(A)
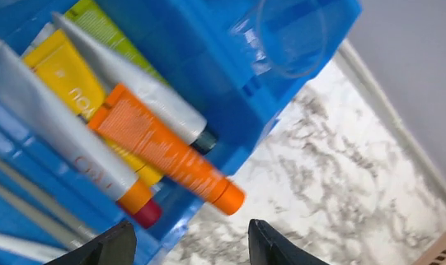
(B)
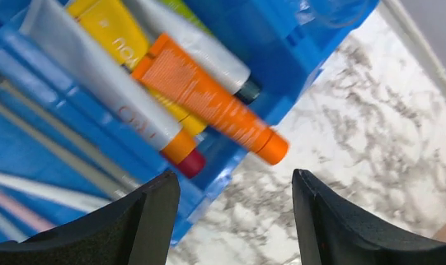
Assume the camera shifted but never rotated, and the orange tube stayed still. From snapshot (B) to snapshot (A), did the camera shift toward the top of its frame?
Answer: yes
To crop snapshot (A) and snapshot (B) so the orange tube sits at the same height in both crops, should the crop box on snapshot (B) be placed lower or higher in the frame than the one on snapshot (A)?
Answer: higher
